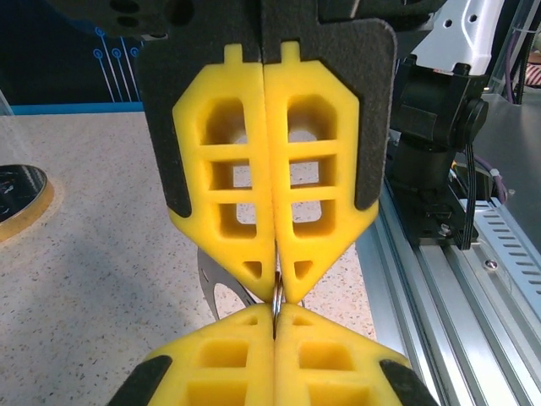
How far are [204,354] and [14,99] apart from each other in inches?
33.97

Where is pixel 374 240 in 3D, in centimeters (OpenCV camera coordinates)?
(11.0, 4.0, 34.7)

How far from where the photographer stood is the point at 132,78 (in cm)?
65.3

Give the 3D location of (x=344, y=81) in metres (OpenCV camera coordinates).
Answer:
(0.015, -0.024, 0.065)

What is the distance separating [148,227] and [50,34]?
499 mm

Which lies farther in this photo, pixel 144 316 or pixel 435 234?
pixel 435 234

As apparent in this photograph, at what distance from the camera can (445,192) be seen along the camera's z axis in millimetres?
375

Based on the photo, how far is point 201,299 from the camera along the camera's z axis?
0.297 meters

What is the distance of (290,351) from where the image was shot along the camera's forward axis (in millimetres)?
66

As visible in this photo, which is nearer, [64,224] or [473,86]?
[473,86]

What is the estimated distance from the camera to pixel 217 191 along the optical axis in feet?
0.251

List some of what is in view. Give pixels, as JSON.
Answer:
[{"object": "keyring", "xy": [277, 300]}]

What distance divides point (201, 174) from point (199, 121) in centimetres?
1.2

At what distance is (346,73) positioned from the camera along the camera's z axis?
2.53 inches

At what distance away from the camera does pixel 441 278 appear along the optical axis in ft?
0.996

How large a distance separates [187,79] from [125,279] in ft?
0.976

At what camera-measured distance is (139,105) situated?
674mm

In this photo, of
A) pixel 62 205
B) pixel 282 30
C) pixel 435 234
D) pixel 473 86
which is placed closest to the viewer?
pixel 282 30
